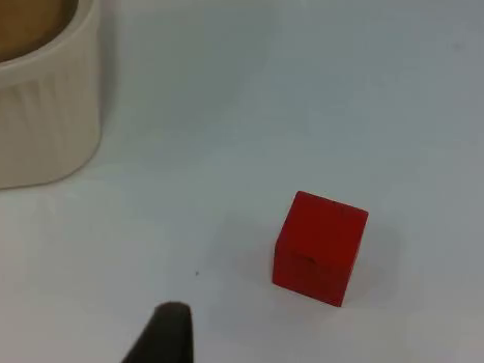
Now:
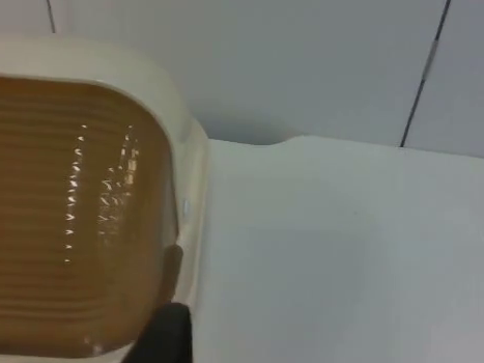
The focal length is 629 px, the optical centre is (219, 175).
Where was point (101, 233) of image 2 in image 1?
out of view
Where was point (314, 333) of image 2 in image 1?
[232, 88]
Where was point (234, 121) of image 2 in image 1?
out of view
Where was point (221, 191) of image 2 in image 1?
out of view
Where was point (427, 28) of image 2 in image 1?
out of view
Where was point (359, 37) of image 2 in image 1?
out of view
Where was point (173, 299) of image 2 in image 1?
[77, 17]
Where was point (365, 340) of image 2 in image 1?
[280, 86]
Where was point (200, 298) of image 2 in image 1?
[118, 78]
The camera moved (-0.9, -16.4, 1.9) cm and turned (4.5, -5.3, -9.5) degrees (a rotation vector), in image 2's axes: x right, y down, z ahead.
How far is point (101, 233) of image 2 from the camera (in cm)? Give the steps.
Match in image 1: out of view, so can't triangulate
Depth ≈ 38.6 cm
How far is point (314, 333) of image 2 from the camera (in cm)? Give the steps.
Match in image 1: (232, 88)
Lens distortion: small
With the camera's turn undone = (232, 88) rotated by (-4.5, 5.3, 9.5) degrees = (300, 145)
Shift in y = 145 - 333 = -188 px
Pixels from centre = 145 - 175 = -30 px
Depth = (focal length · move down - pixels from centre · move ahead) / shift = (629 · (-16.4) - (-30) · 1.9) / (-188) = (-10315.6 - (-57)) / (-188) = -10258.6 / (-188) = 54.6 cm
